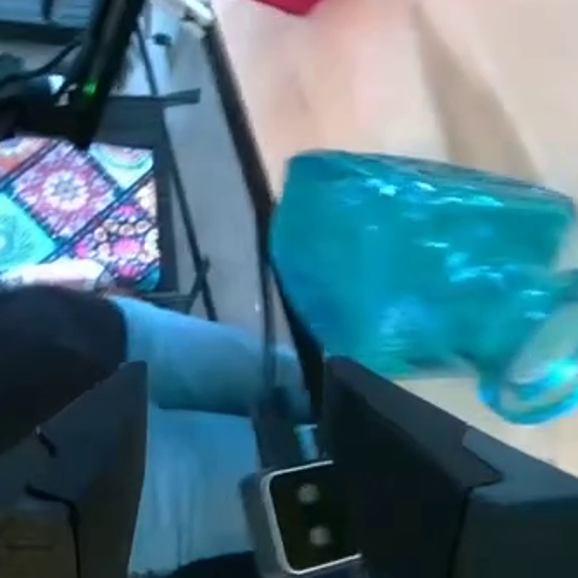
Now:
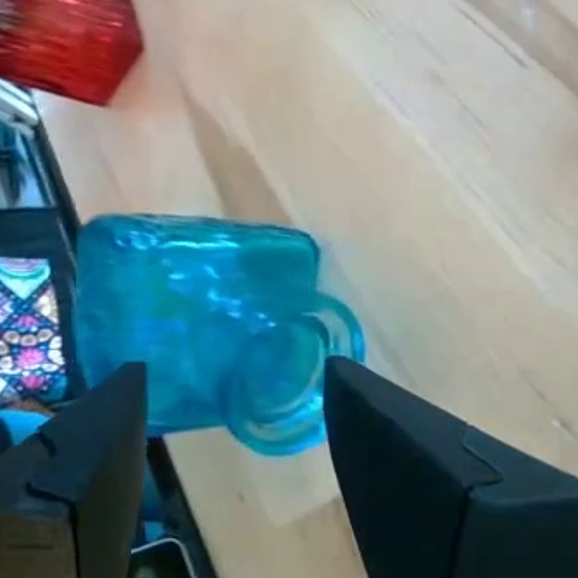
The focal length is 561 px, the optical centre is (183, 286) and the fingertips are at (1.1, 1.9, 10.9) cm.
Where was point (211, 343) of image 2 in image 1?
[449, 302]
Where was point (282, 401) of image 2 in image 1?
[529, 372]
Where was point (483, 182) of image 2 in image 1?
out of view
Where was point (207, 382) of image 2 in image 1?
[445, 345]
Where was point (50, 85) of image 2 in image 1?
out of view
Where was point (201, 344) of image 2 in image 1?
[439, 302]
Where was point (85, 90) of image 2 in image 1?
out of view
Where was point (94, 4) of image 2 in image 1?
out of view
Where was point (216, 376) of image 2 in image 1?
[455, 337]
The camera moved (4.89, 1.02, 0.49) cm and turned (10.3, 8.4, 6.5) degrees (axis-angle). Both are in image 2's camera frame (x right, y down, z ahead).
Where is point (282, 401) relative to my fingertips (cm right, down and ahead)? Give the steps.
Same point in image 1: (529, 372)
Lens distortion: small
With the camera's turn undone = (529, 372) rotated by (-10.3, -8.4, -6.5) degrees = (447, 434)
Shift in x = 447 - 282 = 165 px
Pixels from centre = 447 - 183 = 264 px
Depth = (focal length · move right - pixels from centre · move ahead) / shift = (561 · 4.89 - 264 · 0.49) / 165 = (2743.29 - 129.36) / 165 = 2613.93 / 165 = 15.8 cm
Right of the camera = (x - centre x) · depth / focal length = (282 - 183) · 15.8 / 561 = 2.8 cm
Down from the camera = (y - centre y) · depth / focal length = (401 - 286) · 15.8 / 561 = 3.2 cm
From the fingertips = (right, down, depth) - fingertips = (2.8, 3.2, 15.8) - (1.1, 1.9, 10.9) = (1.7, 1.3, 4.9) cm
Between the fingers? no
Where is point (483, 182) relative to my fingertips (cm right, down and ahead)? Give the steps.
Same point in image 1: out of view, so can't triangulate
Estimated depth ≈ 14.4 cm
Right of the camera = (x - centre x) · depth / focal length = (483 - 183) · 14.4 / 561 = 7.7 cm
Down from the camera = (y - centre y) · depth / focal length = (182 - 286) · 14.4 / 561 = -2.7 cm
From the fingertips = (right, down, depth) - fingertips = (7.7, -2.7, 14.4) - (1.1, 1.9, 10.9) = (6.6, -4.6, 3.5) cm
Between the fingers? no
